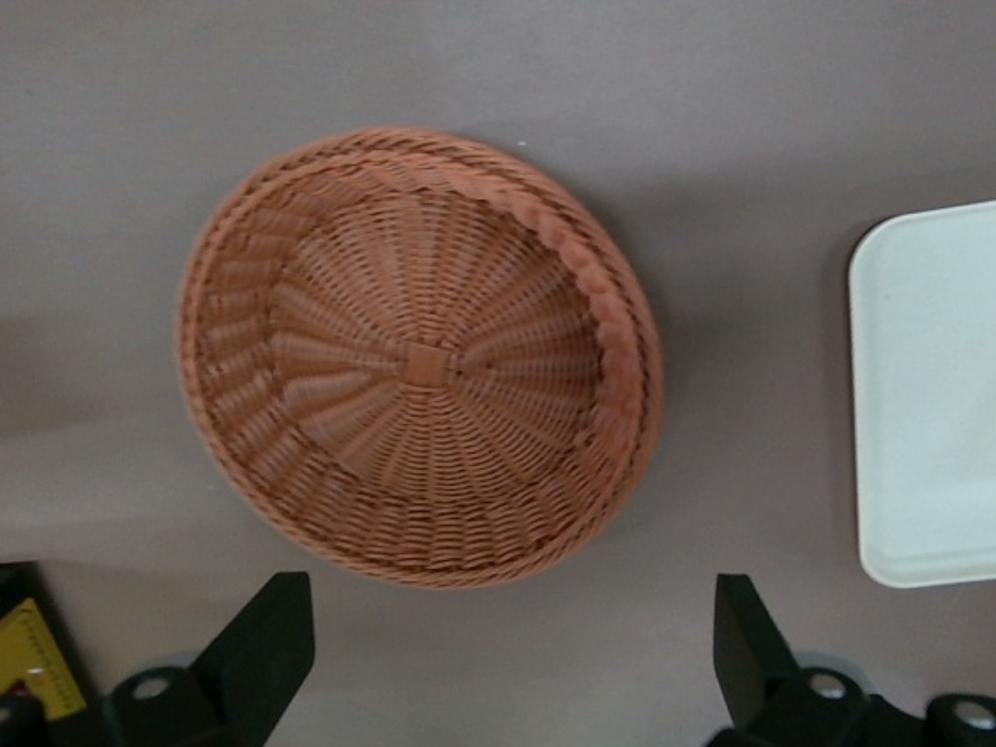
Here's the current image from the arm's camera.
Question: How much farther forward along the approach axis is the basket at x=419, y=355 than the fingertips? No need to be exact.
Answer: 28 cm

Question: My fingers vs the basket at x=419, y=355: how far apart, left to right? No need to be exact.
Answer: left: 8 cm

